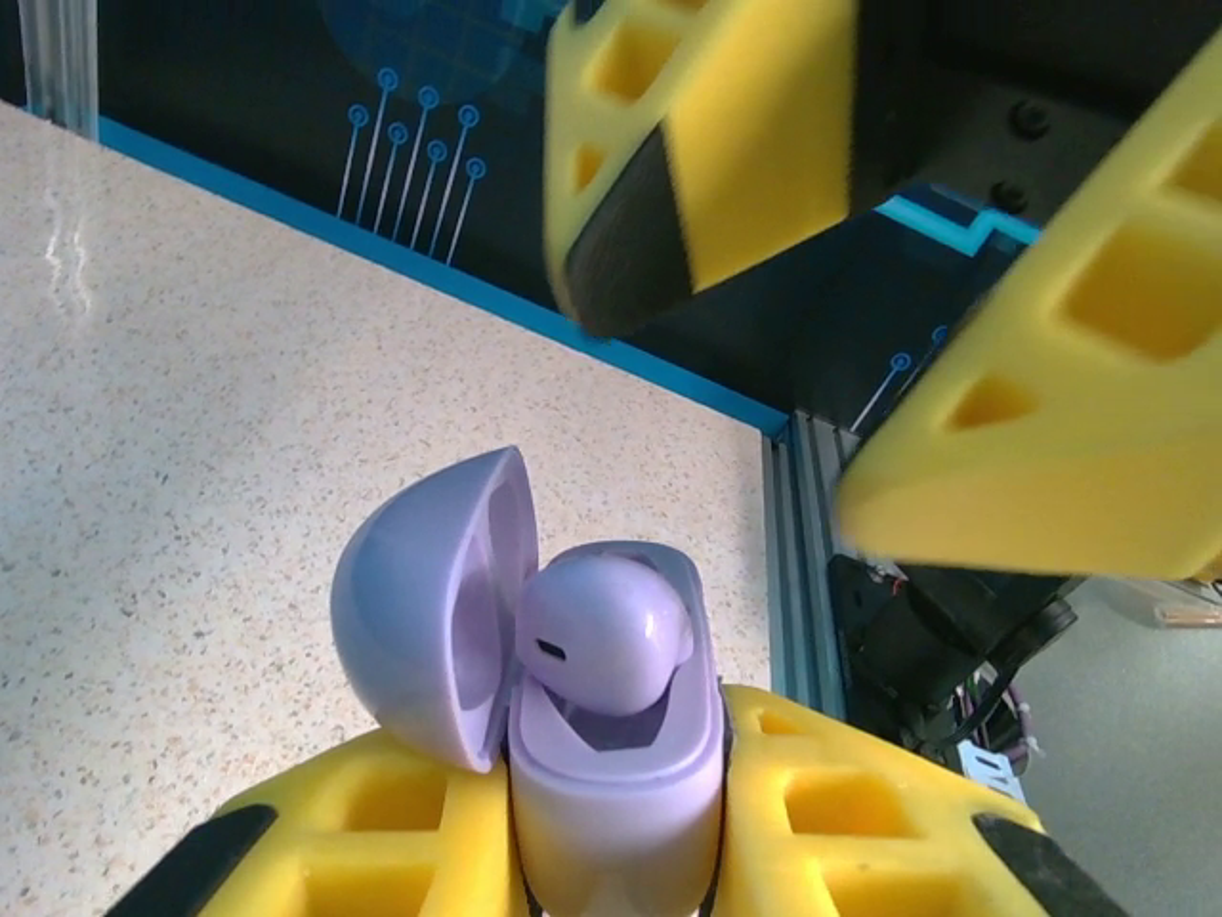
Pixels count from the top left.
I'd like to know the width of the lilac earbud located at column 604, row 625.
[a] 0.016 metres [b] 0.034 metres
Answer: [a]
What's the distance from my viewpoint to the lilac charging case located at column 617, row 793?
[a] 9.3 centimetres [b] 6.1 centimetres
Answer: [b]
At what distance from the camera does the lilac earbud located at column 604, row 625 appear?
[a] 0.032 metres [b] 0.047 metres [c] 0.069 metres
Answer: [c]
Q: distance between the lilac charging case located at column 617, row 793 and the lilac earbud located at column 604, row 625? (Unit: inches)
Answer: 0.6 inches
